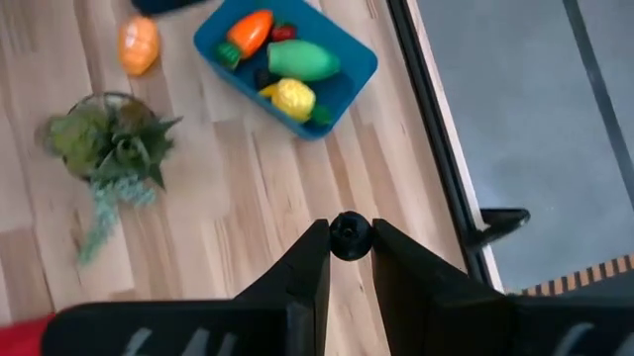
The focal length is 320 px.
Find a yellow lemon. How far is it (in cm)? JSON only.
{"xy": [294, 98], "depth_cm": 37.6}
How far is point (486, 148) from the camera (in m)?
1.41
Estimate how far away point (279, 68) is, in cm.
39.0
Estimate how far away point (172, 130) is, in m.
0.40
